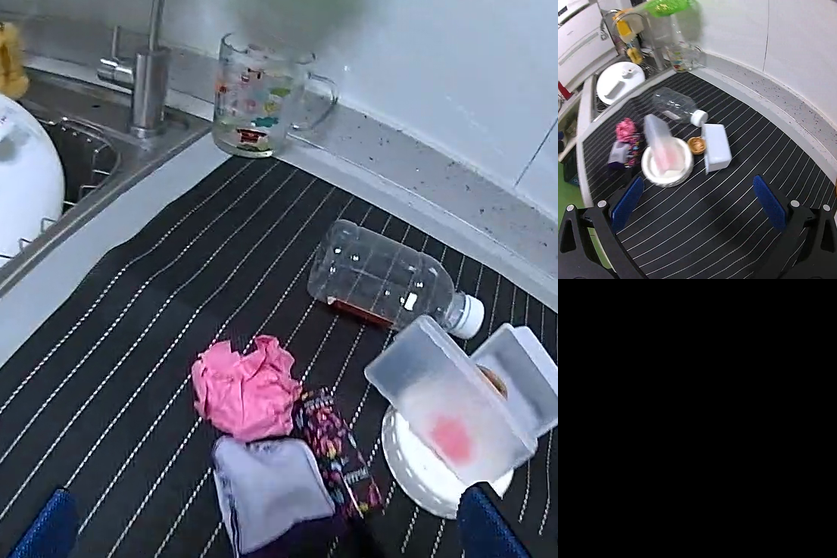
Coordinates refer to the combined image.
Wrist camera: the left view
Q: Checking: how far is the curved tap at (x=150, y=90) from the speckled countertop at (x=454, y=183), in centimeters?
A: The straight-line distance between the curved tap at (x=150, y=90) and the speckled countertop at (x=454, y=183) is 31.5cm.
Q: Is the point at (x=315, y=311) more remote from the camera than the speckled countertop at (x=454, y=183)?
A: no
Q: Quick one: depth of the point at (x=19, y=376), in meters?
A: The camera is separated from the point at (x=19, y=376) by 0.245m.
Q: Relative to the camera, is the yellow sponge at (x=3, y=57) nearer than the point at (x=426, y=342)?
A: no
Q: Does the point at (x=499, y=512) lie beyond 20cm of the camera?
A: no
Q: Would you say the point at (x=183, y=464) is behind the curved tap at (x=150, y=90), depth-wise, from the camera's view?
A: no
